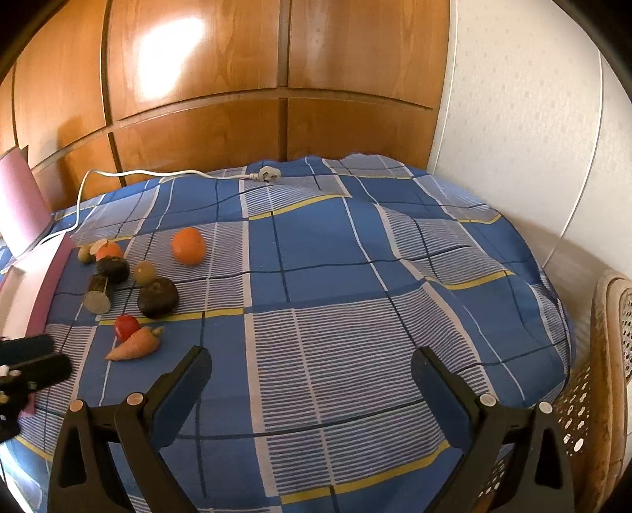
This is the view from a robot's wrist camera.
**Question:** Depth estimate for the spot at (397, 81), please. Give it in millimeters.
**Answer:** 387 mm.

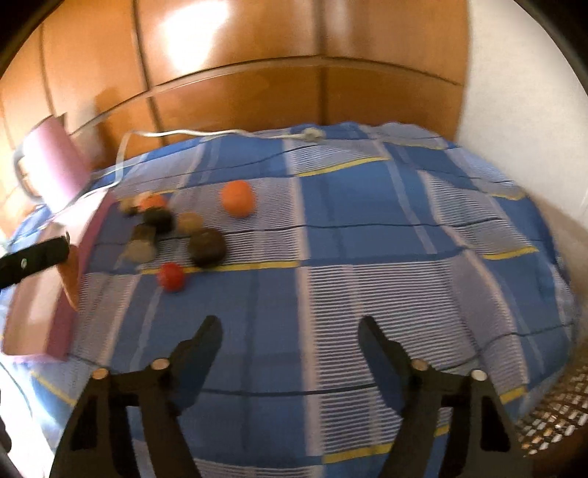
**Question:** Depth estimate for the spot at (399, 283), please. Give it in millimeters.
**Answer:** 173 mm.

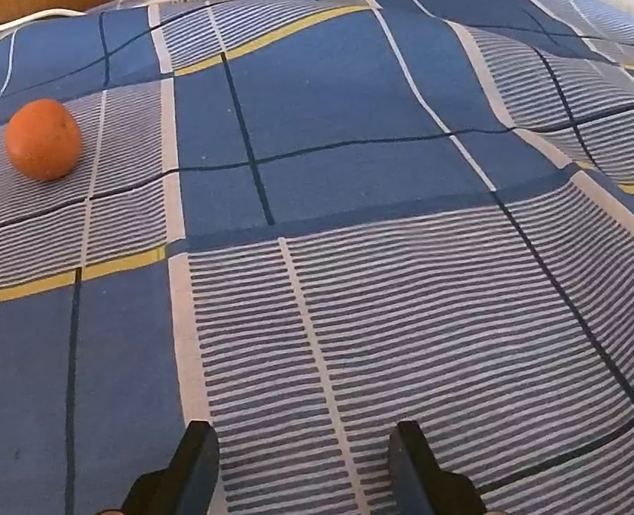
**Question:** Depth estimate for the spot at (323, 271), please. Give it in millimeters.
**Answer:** 161 mm.

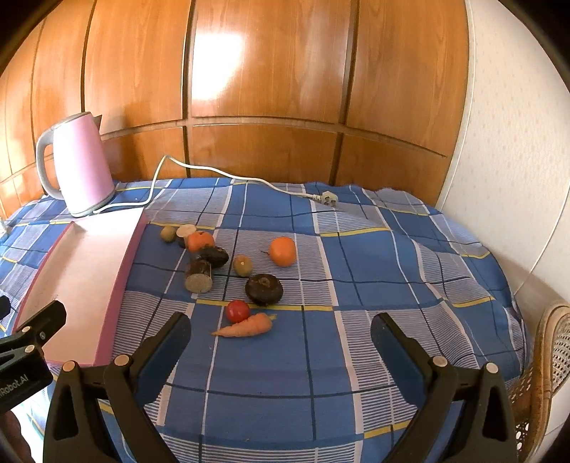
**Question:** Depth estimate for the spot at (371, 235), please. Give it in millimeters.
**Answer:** 350 mm.

